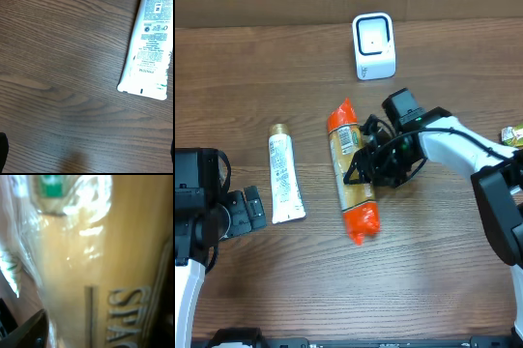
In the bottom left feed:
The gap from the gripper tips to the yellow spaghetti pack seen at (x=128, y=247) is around 55 mm.
